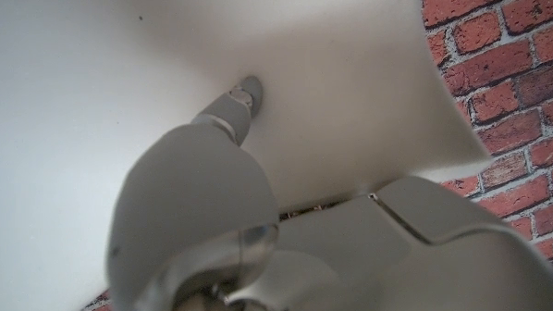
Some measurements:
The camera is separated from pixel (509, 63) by 0.423 m.
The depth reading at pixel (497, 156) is 0.445 m.
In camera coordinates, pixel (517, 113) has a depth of 0.434 m.
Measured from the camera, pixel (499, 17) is 0.415 m away.
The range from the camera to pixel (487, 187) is 0.452 m.
